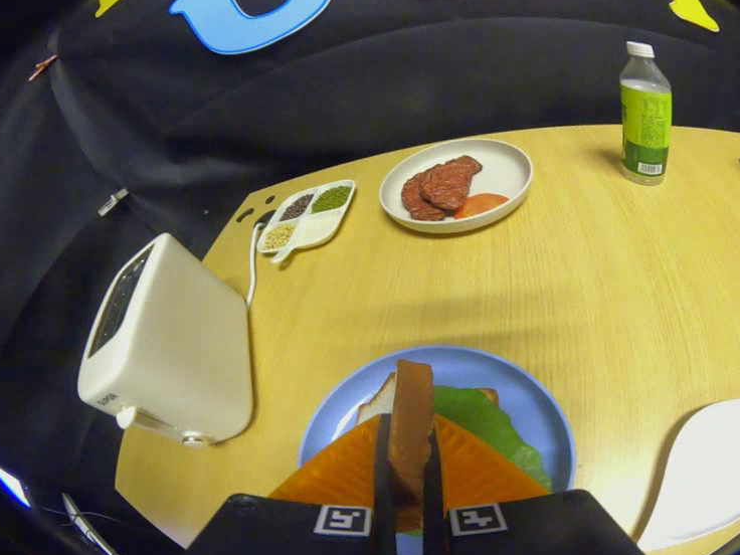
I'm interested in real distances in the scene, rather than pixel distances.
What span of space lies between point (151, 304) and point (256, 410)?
15.9 centimetres

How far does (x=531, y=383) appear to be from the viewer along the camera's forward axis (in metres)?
0.191

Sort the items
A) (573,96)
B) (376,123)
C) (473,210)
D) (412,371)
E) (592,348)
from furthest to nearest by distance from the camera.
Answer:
(376,123)
(573,96)
(473,210)
(592,348)
(412,371)

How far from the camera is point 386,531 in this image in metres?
0.058

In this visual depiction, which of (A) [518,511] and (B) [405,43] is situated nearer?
(A) [518,511]

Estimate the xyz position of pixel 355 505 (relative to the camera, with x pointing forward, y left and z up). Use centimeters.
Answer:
(7.1, 0.7, -7.2)

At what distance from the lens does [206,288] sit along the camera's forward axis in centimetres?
33.8

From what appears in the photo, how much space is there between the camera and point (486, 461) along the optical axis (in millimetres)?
92

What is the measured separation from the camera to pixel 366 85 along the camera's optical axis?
49.6 centimetres

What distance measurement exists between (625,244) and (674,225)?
0.075 m

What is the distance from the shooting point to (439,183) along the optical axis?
15.08 inches

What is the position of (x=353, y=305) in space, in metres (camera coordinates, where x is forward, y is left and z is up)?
(0.343, 0.018, -0.033)

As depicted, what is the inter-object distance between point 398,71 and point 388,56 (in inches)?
1.50

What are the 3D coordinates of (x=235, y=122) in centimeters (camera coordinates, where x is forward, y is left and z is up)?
(60.2, 30.3, 38.6)

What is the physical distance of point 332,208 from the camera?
1.554 feet

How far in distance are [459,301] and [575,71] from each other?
50.3cm

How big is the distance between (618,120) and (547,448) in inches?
24.43

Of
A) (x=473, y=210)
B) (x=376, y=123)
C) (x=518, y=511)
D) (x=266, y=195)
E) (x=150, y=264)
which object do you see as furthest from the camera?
(x=266, y=195)

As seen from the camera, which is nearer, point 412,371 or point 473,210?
point 412,371

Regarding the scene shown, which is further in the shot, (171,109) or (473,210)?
(171,109)

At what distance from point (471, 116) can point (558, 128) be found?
157 millimetres

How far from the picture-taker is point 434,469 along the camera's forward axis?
0.092m

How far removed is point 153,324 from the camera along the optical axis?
22.9cm
